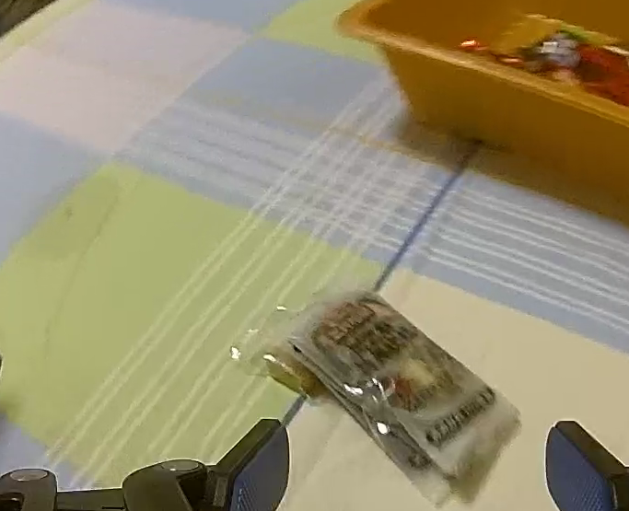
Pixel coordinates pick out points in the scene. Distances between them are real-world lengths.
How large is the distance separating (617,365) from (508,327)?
0.155 feet

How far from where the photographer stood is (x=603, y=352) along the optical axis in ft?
0.839

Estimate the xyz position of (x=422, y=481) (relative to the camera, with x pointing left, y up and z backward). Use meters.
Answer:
(-0.036, -0.079, -0.229)

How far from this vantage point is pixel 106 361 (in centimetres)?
28.0

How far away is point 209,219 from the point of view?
33.3 centimetres

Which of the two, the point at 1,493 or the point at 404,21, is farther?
the point at 404,21

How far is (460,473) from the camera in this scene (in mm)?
228

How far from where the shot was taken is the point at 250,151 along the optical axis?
367 millimetres

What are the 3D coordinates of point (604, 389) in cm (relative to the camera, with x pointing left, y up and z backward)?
(-11.0, -5.2, -24.4)

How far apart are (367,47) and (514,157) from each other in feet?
0.459

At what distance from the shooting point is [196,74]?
0.426 m

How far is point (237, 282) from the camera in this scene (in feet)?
0.997

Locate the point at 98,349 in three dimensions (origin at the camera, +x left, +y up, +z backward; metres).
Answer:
(0.094, -0.039, -0.285)

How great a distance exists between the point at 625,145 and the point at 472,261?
3.40 inches

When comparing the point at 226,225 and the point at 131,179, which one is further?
the point at 131,179

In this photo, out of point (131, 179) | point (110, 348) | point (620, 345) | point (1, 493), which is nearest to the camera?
point (1, 493)

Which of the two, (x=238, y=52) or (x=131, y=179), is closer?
(x=131, y=179)

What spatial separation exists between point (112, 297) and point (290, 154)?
122mm

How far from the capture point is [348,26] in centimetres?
32.4

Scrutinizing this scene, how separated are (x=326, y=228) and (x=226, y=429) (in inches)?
4.36

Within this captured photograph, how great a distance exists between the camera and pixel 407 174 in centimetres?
34.4

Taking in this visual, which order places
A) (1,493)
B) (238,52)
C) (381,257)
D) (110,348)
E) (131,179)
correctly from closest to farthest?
(1,493) → (110,348) → (381,257) → (131,179) → (238,52)

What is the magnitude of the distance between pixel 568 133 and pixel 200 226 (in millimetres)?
179
